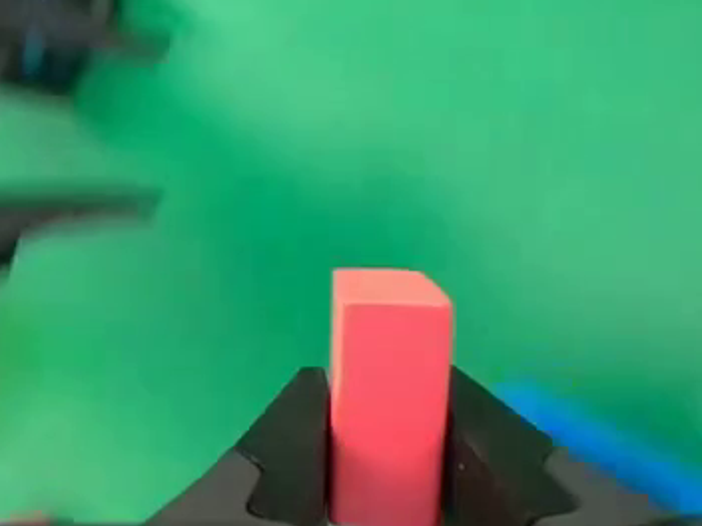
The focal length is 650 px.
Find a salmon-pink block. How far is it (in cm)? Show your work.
Position in the image: (391, 309)
Opposite edges: (332, 398), (448, 401)
Span in the image = sqrt((448 - 332)^2 + (401 - 398)^2) = 116 px
Actual span ≈ 1.5 cm
Depth = focal length * actual span / span in the image = 650 * 1.5 / 116 = 8.4 cm
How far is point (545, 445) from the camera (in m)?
0.074
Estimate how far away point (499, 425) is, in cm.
8.0
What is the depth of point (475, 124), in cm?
25.9
